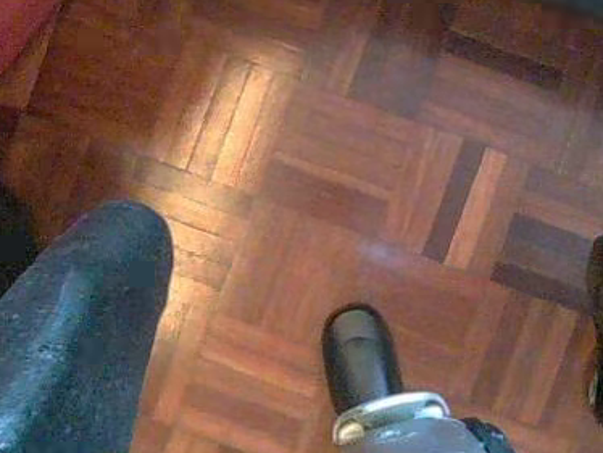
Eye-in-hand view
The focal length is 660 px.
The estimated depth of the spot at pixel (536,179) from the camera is 652 mm.
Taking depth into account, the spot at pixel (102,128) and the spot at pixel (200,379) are 278 mm apart.
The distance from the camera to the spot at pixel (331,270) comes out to 666 mm.
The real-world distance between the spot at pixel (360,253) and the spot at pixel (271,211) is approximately 101 mm.
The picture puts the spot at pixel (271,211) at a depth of 666 mm.
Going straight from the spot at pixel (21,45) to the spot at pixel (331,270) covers 376 mm.
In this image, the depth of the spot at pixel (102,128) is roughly 671 mm.
